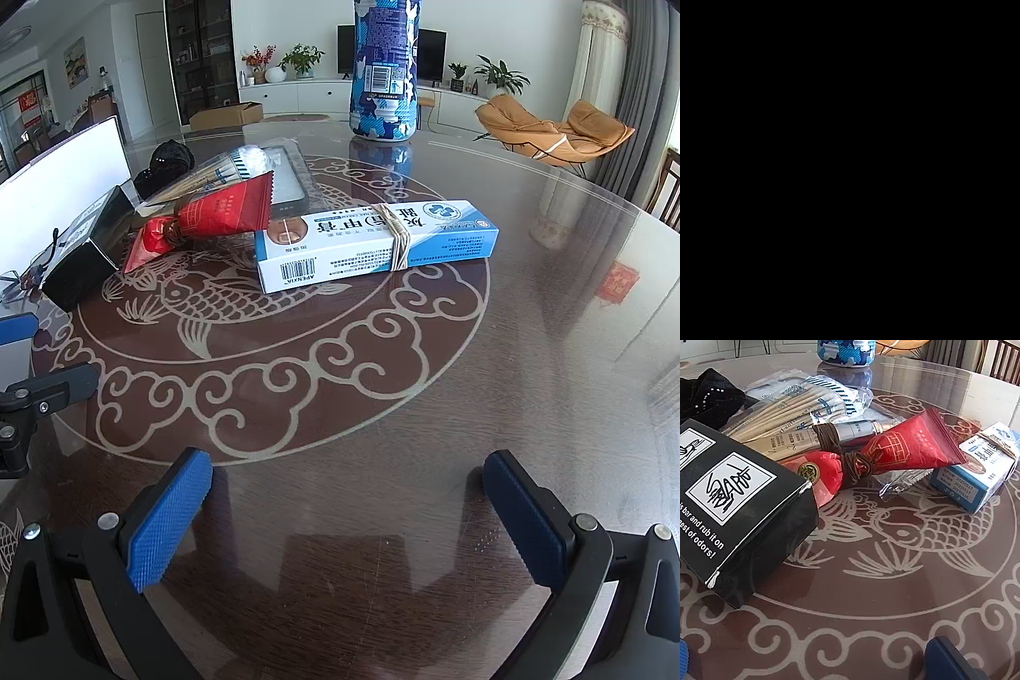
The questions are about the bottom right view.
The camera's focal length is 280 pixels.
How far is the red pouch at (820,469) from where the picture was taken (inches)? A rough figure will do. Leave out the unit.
6
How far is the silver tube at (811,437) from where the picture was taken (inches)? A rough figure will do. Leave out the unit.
7
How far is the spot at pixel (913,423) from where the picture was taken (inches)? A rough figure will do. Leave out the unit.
7
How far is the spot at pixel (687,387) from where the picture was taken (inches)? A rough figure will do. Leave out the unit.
8
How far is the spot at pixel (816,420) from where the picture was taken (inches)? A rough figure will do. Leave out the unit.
8
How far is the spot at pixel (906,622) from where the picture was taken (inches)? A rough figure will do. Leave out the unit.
5
